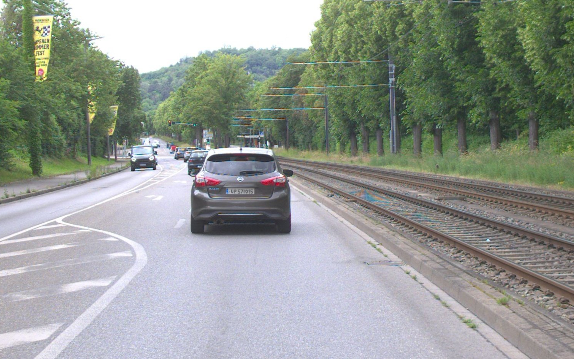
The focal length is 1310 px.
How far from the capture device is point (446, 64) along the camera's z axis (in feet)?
242

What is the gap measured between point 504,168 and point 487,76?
14.2 meters

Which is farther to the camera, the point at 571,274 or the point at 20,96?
the point at 20,96

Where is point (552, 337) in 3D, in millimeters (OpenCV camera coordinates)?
(1955, 1158, 9706)

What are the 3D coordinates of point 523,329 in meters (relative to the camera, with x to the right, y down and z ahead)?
(1.86, 1.17, 10.37)

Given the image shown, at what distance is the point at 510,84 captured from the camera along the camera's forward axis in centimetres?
6414

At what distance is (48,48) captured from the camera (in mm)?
69961

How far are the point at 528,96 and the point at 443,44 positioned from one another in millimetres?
16489

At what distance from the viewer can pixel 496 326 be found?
11279 millimetres

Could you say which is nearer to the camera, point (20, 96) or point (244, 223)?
point (244, 223)

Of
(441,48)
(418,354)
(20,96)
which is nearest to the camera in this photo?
(418,354)

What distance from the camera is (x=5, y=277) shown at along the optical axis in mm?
15638

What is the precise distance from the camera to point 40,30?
69881 mm

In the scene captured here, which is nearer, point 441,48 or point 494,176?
point 494,176

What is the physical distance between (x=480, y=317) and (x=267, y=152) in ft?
36.5

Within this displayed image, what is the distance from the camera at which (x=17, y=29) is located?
71290mm

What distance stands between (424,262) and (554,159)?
113 ft

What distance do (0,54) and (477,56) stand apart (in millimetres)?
24015

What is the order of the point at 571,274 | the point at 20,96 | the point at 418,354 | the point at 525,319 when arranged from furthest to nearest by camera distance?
the point at 20,96 → the point at 571,274 → the point at 525,319 → the point at 418,354

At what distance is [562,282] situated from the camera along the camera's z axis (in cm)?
1589

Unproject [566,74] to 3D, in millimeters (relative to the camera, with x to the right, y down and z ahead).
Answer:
(11107, -4138, 52354)

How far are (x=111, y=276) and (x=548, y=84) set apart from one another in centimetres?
4511

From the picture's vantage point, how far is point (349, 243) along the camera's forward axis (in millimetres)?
20450
